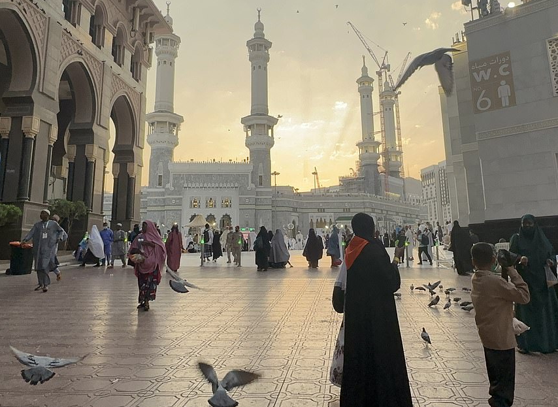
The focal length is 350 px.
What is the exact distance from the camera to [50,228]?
6.13m

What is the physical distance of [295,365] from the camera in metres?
2.58

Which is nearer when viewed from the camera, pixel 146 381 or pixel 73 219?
pixel 146 381

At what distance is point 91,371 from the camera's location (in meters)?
2.43

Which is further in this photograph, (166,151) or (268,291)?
(166,151)

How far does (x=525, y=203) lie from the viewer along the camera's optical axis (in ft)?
32.2

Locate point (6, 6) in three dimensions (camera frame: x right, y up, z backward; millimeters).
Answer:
(-7026, 5063, -8796)

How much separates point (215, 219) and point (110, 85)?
25134 mm

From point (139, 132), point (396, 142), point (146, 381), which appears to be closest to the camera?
point (146, 381)

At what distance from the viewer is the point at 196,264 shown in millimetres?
13415

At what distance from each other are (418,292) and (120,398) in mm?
5405

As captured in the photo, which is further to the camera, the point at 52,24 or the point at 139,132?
the point at 139,132

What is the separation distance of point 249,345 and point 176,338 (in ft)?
2.45

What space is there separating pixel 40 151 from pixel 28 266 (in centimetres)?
358

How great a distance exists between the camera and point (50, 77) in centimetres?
1018

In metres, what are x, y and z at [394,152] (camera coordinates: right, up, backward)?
(22.59, 10.03, -69.46)

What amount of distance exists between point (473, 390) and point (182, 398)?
172 centimetres

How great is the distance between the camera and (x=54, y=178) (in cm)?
1497

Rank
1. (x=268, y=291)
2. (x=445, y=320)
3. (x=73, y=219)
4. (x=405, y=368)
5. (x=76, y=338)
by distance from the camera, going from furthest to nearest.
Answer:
(x=73, y=219) → (x=268, y=291) → (x=445, y=320) → (x=76, y=338) → (x=405, y=368)

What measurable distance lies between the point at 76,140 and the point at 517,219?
14442mm

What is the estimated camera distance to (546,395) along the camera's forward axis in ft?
6.88

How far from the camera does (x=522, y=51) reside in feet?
33.2

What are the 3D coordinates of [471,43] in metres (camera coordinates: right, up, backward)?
(5.97, 4.98, -10.97)
